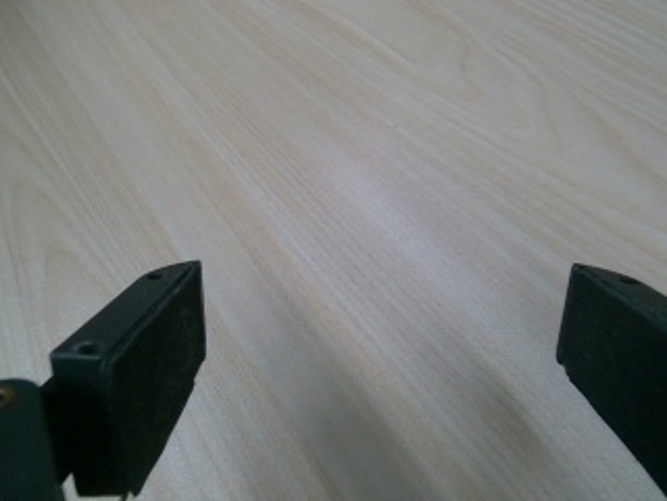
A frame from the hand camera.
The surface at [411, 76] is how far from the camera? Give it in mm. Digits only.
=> 188
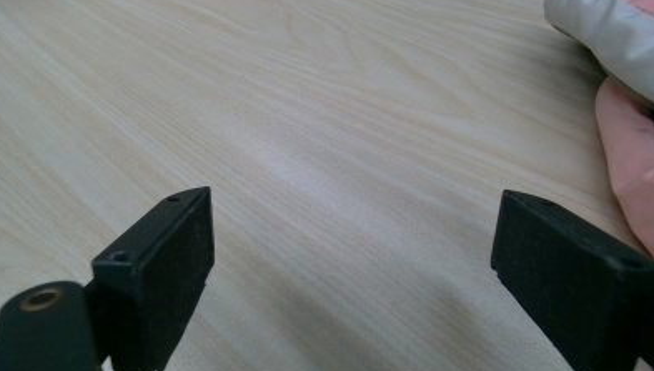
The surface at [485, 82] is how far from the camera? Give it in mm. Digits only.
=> 170
